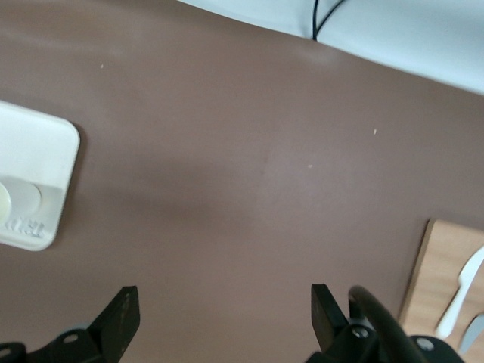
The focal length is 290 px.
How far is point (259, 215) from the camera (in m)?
0.49
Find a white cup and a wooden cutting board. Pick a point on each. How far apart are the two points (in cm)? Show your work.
White cup: pixel (20, 198), depth ~ 48.0 cm
Wooden cutting board: pixel (449, 243), depth ~ 49.2 cm
Gap across the image ~ 72.3 cm
Depth gap = 49.2 - 48.0 = 1.2 cm
Straight-line distance = sqrt(gap across the image**2 + depth gap**2) = sqrt(72.3**2 + 1.2**2) = 72.3 cm
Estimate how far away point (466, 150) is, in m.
0.50
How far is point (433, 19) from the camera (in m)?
0.49
